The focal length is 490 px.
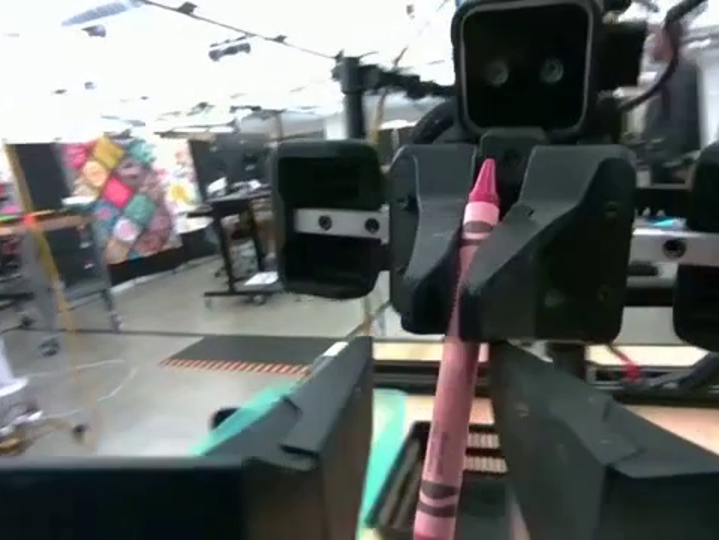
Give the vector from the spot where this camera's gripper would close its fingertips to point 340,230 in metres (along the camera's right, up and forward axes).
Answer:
(-0.024, 0.035, 0.081)

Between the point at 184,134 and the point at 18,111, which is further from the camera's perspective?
the point at 184,134

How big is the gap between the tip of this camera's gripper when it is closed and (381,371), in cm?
64.8

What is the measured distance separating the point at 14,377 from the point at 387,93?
10.860 ft

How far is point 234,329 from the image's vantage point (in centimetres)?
389.3

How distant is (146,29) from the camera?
5.524 metres

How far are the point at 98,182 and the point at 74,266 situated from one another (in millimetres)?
1358

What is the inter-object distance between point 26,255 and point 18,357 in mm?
787

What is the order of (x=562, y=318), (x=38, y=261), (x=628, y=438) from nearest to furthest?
(x=628, y=438) → (x=562, y=318) → (x=38, y=261)

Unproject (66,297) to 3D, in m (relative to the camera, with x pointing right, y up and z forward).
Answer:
(-2.709, -0.258, 4.640)

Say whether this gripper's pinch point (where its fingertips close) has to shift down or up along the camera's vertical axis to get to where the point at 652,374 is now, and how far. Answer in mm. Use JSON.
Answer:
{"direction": "down", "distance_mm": 113}

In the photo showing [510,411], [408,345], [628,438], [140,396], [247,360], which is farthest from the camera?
[247,360]

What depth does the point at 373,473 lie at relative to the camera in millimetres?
446

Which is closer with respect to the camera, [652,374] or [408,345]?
[652,374]

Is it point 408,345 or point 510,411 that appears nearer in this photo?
point 510,411

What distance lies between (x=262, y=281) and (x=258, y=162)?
1119mm

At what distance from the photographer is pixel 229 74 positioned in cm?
558.4

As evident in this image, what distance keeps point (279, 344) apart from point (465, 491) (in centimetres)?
305.6

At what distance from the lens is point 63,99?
17.567ft

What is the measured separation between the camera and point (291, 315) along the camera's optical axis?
13.275 ft

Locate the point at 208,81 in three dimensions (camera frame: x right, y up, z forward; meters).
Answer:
(-1.706, 2.141, 5.635)

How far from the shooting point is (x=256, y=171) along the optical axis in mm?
4638

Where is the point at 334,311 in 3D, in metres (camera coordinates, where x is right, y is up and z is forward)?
(-0.196, -0.337, 3.993)

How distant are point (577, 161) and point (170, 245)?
6.453 meters

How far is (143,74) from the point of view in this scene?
18.561 ft

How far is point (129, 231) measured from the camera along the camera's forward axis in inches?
227.40

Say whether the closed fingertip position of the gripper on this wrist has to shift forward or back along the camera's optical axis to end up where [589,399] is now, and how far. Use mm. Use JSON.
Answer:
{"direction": "back", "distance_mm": 36}
